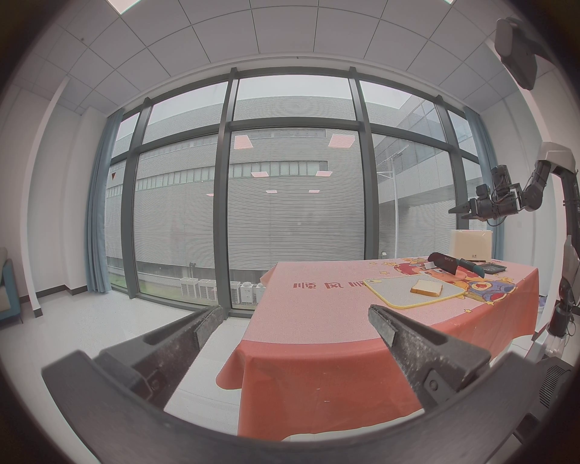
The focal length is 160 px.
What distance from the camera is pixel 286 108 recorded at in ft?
4.865

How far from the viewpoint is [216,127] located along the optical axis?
4.675 feet

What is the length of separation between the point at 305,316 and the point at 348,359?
4.77 inches

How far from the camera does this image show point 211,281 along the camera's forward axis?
4.930 ft

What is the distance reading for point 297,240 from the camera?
1.525 metres

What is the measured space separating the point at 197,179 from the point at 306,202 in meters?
1.180

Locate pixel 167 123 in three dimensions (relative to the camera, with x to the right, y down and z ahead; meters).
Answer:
(-1.583, -1.387, 1.477)

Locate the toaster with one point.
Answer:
[470,244]

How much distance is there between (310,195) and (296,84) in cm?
141.9

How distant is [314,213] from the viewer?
1.517m

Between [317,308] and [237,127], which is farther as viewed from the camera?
[237,127]

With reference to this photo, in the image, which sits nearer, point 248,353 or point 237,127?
point 248,353

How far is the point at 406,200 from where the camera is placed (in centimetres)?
145.8

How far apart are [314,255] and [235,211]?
90.8 cm

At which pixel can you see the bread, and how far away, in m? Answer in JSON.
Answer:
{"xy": [426, 287], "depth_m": 0.325}

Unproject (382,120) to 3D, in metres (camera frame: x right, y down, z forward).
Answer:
(1.073, -1.269, 1.430)

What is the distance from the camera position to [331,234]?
1.517 meters

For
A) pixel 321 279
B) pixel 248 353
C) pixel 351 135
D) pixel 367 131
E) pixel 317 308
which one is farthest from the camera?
pixel 351 135

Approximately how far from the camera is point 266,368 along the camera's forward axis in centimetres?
16.6
